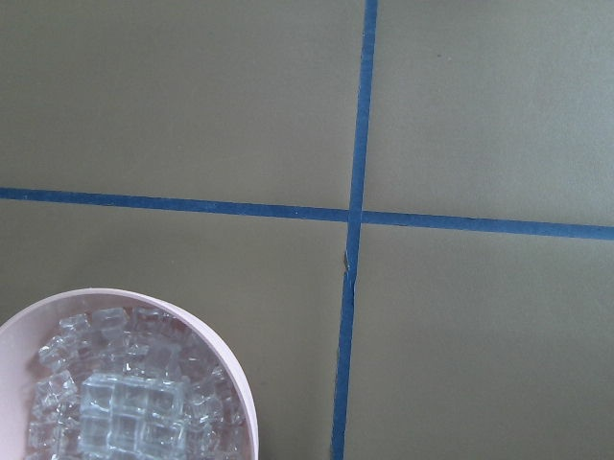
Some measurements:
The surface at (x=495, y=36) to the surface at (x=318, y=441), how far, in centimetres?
35 centimetres
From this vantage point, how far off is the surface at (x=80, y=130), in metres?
0.39 metres
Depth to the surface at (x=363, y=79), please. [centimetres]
37 centimetres
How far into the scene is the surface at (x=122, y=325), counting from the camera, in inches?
13 inches
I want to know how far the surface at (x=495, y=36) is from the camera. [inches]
14 inches
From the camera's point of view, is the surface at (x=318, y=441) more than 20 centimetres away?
yes
